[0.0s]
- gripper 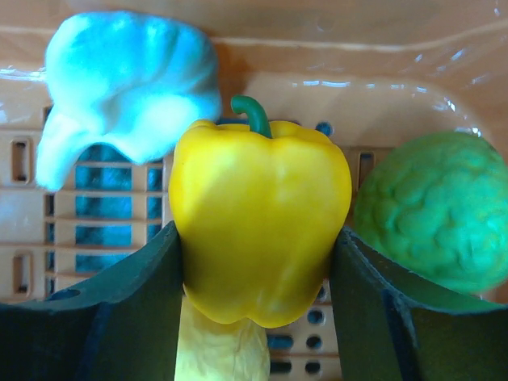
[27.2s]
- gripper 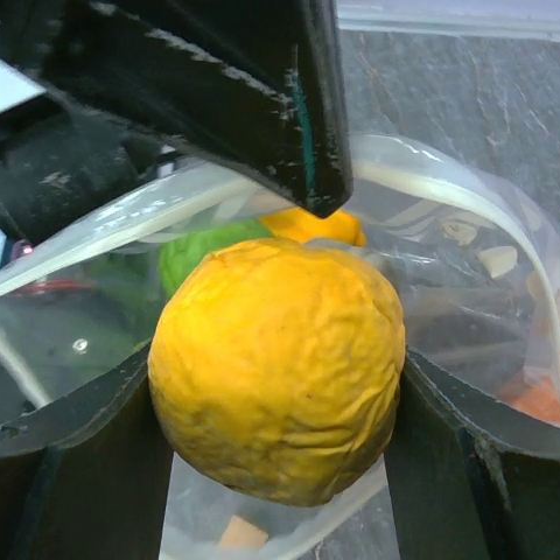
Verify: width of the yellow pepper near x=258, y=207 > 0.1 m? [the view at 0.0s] No.
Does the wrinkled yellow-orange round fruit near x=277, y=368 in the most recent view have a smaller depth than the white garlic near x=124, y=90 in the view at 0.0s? Yes.
